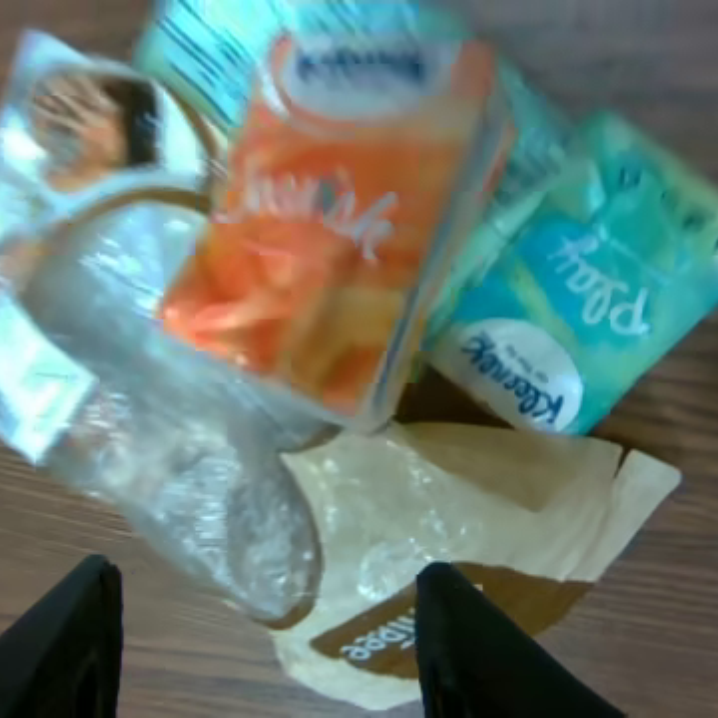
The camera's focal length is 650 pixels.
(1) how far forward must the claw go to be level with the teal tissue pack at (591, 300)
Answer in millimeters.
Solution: The teal tissue pack at (591, 300) is 75 mm ahead.
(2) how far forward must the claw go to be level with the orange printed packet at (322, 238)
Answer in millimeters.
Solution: The orange printed packet at (322, 238) is 50 mm ahead.
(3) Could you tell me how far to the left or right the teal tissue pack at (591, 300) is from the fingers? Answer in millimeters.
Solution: Something like 73 mm to the right.
